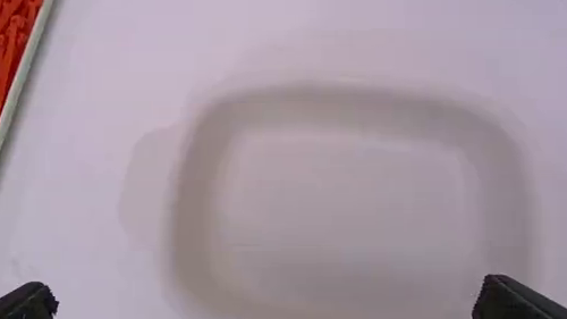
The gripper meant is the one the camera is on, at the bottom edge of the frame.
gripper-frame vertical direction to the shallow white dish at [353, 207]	down
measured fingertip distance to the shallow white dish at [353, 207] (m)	0.176
